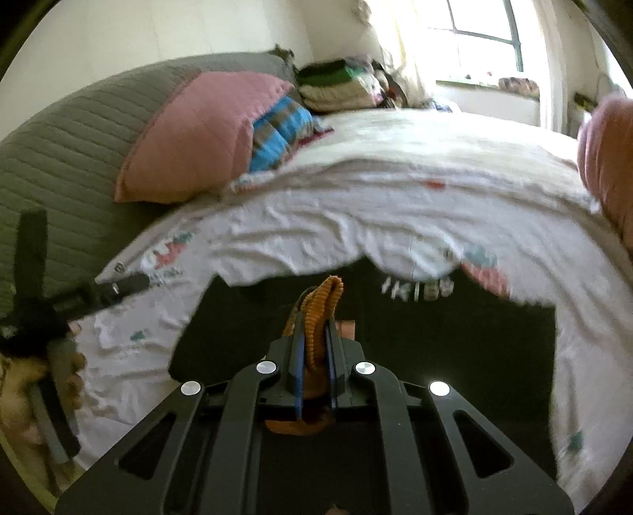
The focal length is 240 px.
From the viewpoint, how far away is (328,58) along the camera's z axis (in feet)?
6.227

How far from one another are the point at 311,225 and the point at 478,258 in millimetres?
284

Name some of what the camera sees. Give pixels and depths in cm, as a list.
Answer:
- orange ribbed cuff (323, 313): 11.4 cm
- black sweater (475, 357): 19.1 cm
- blue striped cushion (277, 131): 65.9 cm

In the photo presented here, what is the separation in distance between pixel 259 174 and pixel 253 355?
0.460m

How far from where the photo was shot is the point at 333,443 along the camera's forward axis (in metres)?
0.162

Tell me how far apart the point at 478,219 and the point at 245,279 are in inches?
15.92

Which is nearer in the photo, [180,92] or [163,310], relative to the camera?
[163,310]

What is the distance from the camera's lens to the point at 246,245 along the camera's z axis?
0.417m

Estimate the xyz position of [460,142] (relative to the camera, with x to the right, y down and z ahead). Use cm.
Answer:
(53.2, -42.7, 69.0)

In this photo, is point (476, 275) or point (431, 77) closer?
point (476, 275)

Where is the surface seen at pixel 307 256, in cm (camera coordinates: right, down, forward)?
(-1.1, -0.5, 37.2)

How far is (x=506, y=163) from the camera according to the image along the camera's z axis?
0.512 meters

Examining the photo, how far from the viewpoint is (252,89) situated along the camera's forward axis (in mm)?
654

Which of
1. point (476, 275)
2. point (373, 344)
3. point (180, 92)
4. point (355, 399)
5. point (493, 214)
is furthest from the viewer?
point (180, 92)

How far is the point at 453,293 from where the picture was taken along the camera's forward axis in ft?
0.841

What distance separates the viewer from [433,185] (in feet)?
1.472

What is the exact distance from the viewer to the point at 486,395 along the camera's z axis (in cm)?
15.8

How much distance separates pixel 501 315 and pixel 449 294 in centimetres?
7.4
